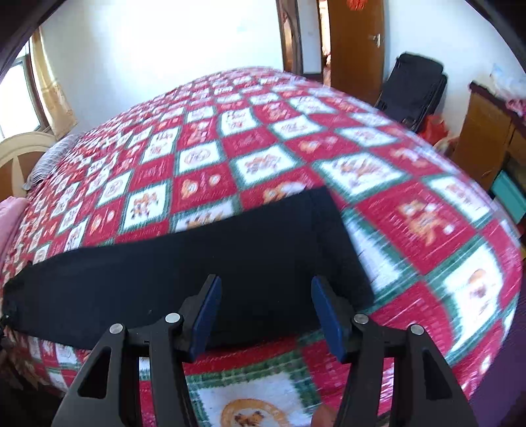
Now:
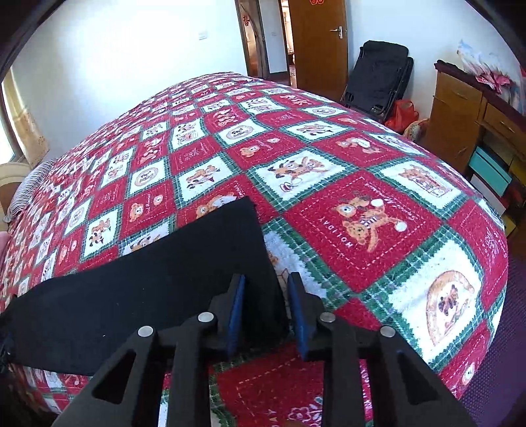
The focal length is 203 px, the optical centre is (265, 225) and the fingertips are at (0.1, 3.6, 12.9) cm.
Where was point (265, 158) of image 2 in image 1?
[327, 155]
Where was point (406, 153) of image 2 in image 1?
[447, 169]
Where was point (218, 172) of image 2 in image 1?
[280, 161]
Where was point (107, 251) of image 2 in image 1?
[154, 225]
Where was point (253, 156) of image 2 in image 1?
[314, 151]
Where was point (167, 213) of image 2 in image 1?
[228, 193]
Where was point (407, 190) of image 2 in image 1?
[451, 201]
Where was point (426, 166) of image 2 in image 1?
[463, 183]
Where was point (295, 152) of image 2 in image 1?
[354, 154]
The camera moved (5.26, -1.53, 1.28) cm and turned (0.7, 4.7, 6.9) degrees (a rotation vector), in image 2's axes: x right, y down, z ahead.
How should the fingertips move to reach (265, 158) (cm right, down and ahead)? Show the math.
In image 1: (327, 155)
Lens distortion: too large to triangulate
Estimated depth ~ 25.4 cm
Right of the camera ~ 0.1 cm
Down from the camera ~ -8.7 cm
Offset = (right, down, depth) - fingertips = (0.1, -8.7, 25.4) - (0.1, 3.6, 12.9) = (0.0, -12.3, 12.5) cm
Between the fingers? no
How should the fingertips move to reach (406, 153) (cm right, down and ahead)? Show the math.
In image 1: (447, 169)
Lens distortion: too large to triangulate
Estimated depth ~ 20.9 cm
Right of the camera ~ 18.8 cm
Down from the camera ~ -9.6 cm
Offset = (right, down, depth) - fingertips = (18.8, -9.6, 20.9) - (0.1, 3.6, 12.9) = (18.7, -13.2, 8.0) cm
Between the fingers? no
